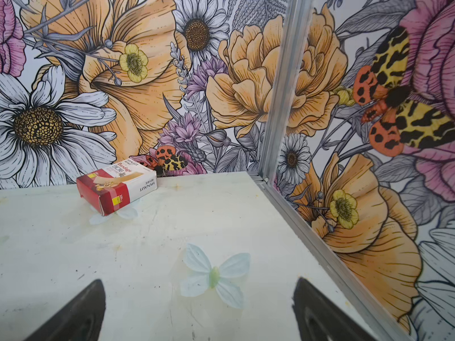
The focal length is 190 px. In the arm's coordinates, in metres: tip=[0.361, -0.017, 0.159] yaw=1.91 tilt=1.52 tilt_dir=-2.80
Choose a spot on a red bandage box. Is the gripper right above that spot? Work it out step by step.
Red bandage box: pixel (110, 187)
Where the gripper would land: below the image
Offset right in the image ~ -0.171 m
Offset up in the image ~ 0.268 m
Image right, in the arm's axes = (cos(yaw), sin(yaw)) = (cos(1.91), sin(1.91)) = (-0.333, 0.943)
Image up, in the arm's axes = (-sin(yaw), cos(yaw)) = (-0.943, -0.333)
Move = offset right * image right + offset up * image up = -0.171 * (-0.333, 0.943) + 0.268 * (-0.943, -0.333) = (-0.196, -0.250) m
New position = tip + move = (0.361, -0.017) + (-0.196, -0.250) = (0.165, -0.267) m
Length of the move = sqrt((-0.196)**2 + (-0.250)**2) = 0.318 m
Lined up (within 0.02 m)? 0.318 >= 0.02, so no
